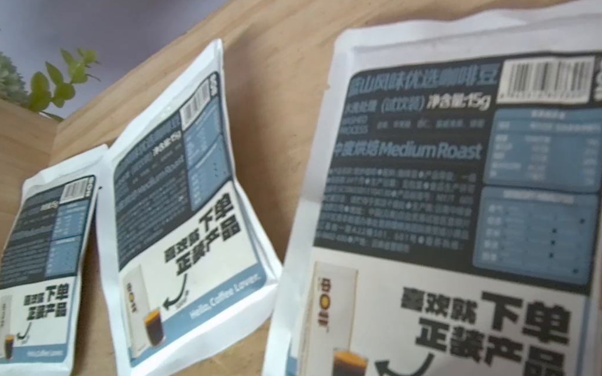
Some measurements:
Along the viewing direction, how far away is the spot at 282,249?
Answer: roughly 145 millimetres
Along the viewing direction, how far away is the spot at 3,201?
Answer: roughly 299 millimetres
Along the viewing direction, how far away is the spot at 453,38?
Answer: roughly 118 millimetres
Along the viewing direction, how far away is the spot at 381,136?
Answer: roughly 122 millimetres
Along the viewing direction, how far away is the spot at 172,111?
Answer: roughly 206 millimetres
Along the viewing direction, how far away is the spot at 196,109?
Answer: roughly 189 millimetres
